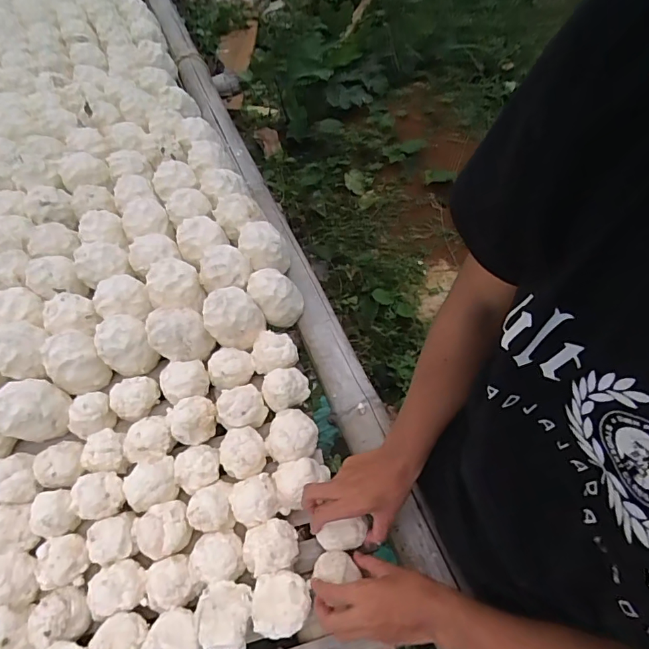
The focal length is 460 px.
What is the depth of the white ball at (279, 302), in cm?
79.9
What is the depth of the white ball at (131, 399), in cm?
73.4
